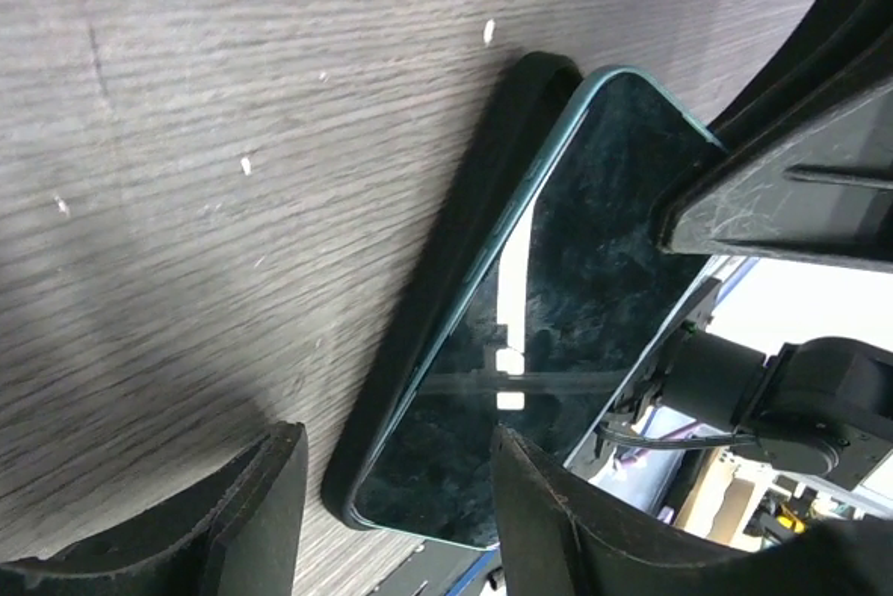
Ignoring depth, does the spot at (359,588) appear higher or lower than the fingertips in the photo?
lower

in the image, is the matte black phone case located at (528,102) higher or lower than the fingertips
higher

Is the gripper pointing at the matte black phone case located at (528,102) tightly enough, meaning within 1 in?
no

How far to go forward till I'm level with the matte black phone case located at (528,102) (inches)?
2.9 in

